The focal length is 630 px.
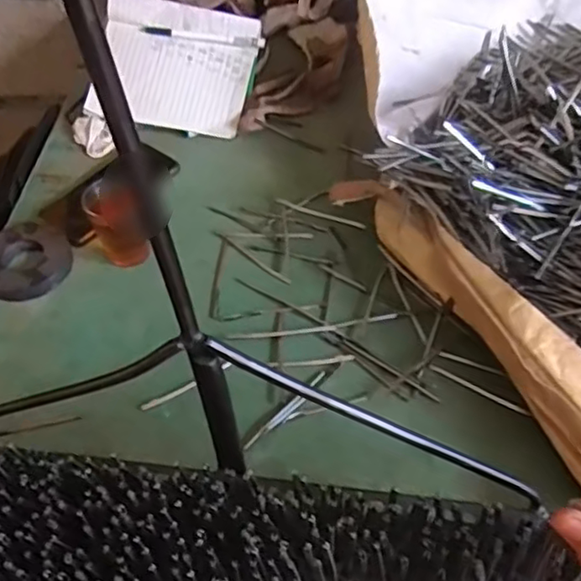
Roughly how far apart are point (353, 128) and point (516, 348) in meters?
0.40

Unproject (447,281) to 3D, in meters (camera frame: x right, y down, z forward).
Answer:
(0.146, -0.008, 0.595)

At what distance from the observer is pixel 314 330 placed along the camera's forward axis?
1.997 ft

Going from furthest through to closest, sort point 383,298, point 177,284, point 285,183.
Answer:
1. point 285,183
2. point 383,298
3. point 177,284

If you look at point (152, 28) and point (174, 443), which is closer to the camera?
point (174, 443)

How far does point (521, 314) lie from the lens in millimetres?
525

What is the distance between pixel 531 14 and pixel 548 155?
43.9cm

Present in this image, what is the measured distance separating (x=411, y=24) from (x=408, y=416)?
54.4 cm

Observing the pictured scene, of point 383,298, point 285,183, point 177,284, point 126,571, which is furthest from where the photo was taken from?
point 285,183

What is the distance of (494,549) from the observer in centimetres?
39.5

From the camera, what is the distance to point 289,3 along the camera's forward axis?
94.6 centimetres

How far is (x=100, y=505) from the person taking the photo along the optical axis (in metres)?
0.38

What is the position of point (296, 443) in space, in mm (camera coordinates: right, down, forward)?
(5, 131, 535)

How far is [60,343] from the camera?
0.63 meters

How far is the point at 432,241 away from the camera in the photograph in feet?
1.95

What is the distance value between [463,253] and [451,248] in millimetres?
13

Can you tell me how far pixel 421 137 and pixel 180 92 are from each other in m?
0.33

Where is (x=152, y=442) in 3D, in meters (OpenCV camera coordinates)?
(-0.126, 0.139, 0.568)

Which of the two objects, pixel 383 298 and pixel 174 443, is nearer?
pixel 174 443

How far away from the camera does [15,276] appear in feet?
2.12

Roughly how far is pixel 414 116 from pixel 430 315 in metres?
0.23

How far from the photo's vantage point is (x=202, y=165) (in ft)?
2.56

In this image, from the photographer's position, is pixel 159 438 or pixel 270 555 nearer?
pixel 270 555
